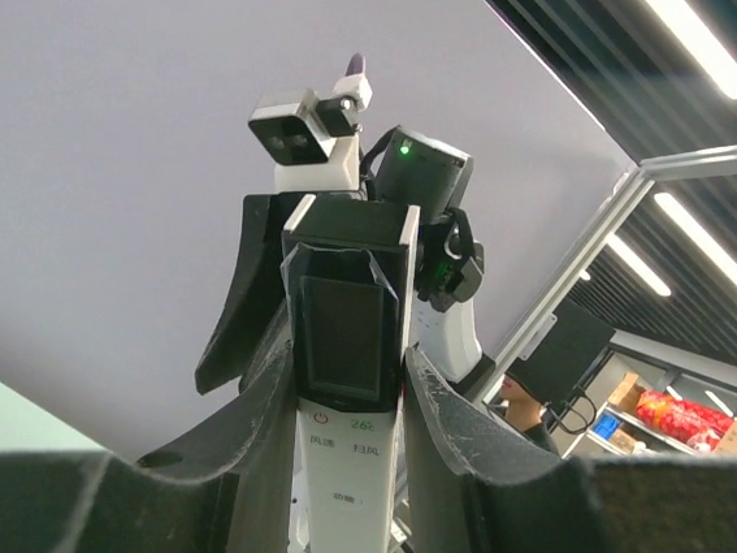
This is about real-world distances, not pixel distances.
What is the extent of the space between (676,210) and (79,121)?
3.297 m

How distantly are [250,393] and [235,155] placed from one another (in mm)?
731

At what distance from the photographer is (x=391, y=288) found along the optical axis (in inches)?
4.63

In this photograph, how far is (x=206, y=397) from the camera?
2.693ft

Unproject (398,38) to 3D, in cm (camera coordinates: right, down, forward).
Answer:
(4.8, -38.2, 81.6)

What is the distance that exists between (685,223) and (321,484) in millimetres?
3595

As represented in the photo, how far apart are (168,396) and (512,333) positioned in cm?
60.2

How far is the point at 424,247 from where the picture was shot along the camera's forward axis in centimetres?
40.4

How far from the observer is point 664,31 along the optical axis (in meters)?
2.158

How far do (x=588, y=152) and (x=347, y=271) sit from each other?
93.3 cm

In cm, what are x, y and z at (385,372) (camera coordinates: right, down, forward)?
(0.4, 2.5, 13.0)

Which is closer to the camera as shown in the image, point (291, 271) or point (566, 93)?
point (291, 271)

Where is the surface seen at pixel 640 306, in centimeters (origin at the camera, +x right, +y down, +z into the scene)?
(245.6, 27.1, 461.2)

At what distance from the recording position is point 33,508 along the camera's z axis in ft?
0.100

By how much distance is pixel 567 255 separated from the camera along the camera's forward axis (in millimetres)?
934

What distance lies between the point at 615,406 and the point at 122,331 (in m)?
4.485

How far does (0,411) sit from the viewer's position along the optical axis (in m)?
0.630

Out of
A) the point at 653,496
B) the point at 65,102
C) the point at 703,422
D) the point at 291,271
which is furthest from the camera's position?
the point at 703,422

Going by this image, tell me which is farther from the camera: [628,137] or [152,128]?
[628,137]

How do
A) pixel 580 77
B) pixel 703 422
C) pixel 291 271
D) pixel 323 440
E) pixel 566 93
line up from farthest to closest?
pixel 703 422
pixel 580 77
pixel 566 93
pixel 323 440
pixel 291 271

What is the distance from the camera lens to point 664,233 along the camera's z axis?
11.519 ft

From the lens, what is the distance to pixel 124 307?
30.39 inches
